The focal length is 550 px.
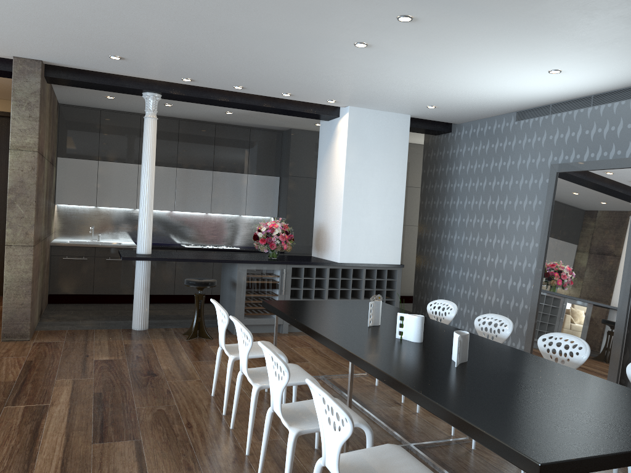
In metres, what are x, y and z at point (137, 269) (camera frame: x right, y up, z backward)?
(-2.19, -0.40, -6.70)

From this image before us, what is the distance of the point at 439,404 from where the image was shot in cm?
242

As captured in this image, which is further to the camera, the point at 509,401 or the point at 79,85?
the point at 79,85

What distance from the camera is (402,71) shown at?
17.6ft

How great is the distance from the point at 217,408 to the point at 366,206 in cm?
381

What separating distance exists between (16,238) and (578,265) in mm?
5925

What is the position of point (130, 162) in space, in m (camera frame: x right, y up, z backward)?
(-2.95, 1.18, -8.70)

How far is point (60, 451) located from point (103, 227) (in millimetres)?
6111

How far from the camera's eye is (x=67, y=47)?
5242mm

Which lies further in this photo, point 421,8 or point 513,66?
point 513,66

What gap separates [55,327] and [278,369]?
4.72 m

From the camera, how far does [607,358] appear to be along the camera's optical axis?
5.26 metres

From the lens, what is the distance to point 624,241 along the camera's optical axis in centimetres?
526

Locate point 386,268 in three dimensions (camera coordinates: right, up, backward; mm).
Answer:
(981, -437, -7533)

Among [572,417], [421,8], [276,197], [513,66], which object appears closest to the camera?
[572,417]

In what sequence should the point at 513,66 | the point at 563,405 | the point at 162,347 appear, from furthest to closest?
1. the point at 162,347
2. the point at 513,66
3. the point at 563,405

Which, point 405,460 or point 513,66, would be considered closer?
point 405,460

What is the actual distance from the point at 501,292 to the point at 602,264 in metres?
1.63

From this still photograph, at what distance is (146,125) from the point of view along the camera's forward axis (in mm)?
6630

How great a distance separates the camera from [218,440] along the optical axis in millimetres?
3646

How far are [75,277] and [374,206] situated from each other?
14.9 feet

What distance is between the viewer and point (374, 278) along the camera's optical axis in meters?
7.50

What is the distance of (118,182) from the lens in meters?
8.66
